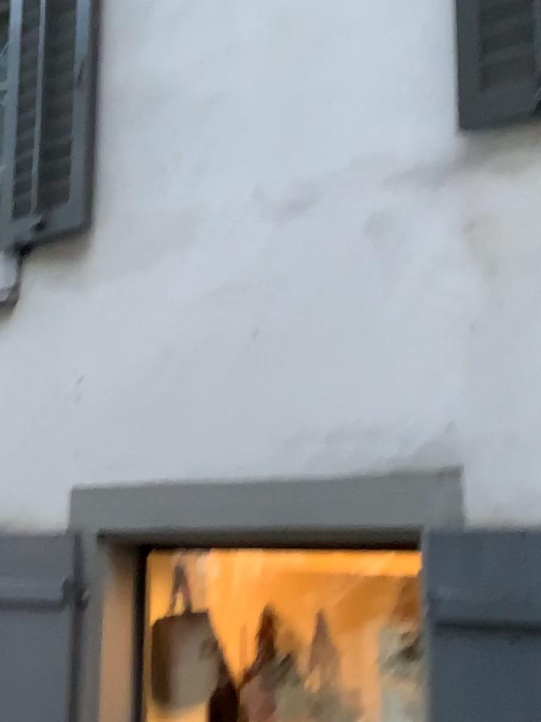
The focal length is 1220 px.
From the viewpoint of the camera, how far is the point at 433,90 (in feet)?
12.5

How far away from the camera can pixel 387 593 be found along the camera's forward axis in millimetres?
4160

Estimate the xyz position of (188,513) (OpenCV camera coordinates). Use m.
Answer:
(-0.28, 0.51, 4.13)

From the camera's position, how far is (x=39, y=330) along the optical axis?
4.73 meters

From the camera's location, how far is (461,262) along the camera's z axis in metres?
3.62

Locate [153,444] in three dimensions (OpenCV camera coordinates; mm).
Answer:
(-407, 290, 4262)

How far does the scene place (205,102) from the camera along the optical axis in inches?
174

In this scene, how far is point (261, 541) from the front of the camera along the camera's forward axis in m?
4.08

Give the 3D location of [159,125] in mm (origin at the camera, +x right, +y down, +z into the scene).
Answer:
(-417, -887, 4540)

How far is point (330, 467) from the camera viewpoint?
3793 millimetres

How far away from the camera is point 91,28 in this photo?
4.77 m

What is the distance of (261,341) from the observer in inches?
160
